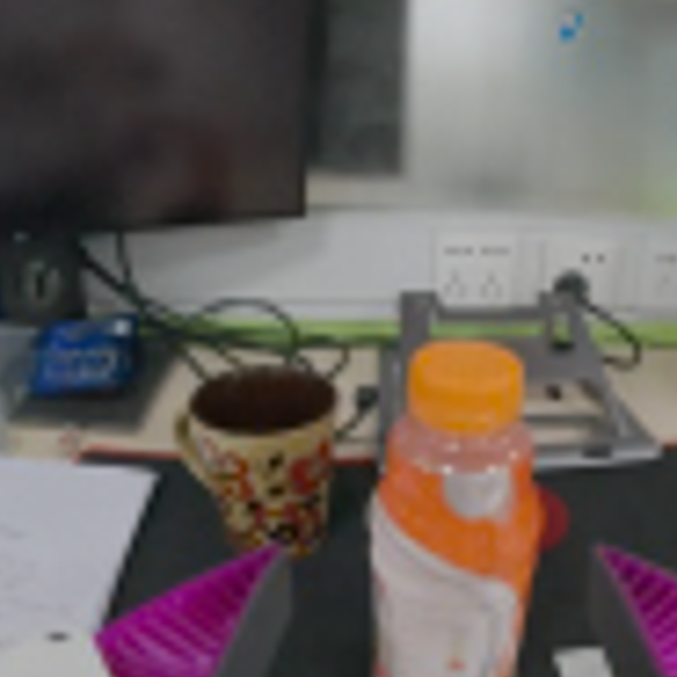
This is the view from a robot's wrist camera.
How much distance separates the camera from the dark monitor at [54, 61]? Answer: approximately 48.3 centimetres
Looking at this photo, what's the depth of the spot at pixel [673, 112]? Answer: approximately 59.3 centimetres
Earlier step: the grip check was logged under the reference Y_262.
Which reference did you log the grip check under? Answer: Y_262
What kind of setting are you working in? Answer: A desk workspace by a wall
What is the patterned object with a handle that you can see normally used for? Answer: Holding drinks
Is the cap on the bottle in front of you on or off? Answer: The cap is on the bottle.
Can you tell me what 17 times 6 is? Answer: 102
